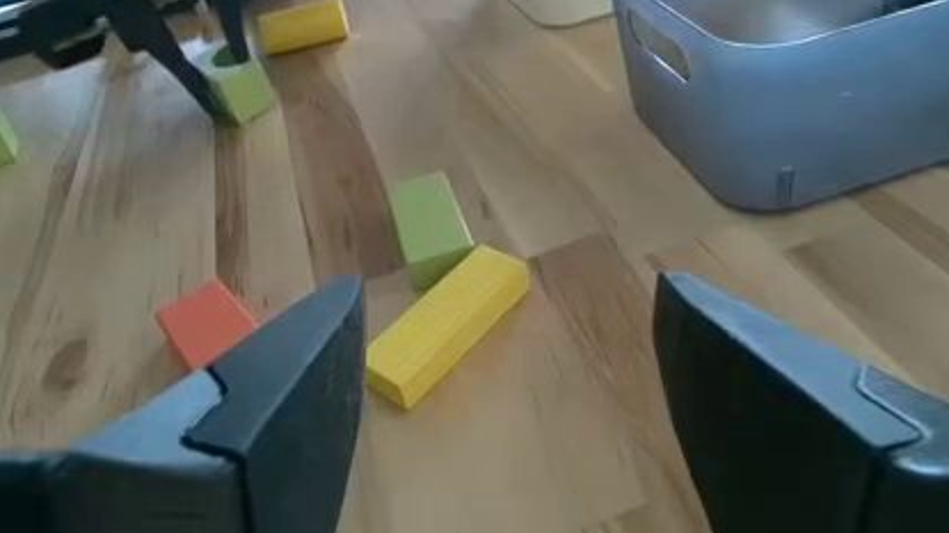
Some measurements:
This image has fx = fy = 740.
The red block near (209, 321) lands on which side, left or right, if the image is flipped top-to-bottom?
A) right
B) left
B)
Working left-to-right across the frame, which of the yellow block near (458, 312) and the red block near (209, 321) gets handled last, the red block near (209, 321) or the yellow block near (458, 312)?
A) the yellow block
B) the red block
A)
